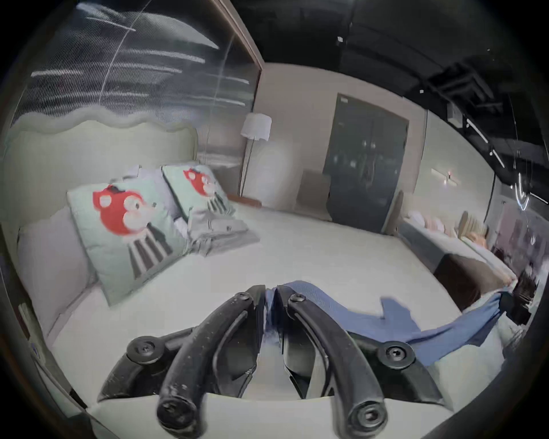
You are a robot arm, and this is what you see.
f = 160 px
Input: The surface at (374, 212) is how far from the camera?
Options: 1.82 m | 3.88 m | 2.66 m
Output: 2.66 m
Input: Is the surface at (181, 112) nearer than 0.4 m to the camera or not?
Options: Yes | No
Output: No
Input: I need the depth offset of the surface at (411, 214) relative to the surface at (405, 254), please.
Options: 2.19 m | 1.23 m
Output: 1.23 m
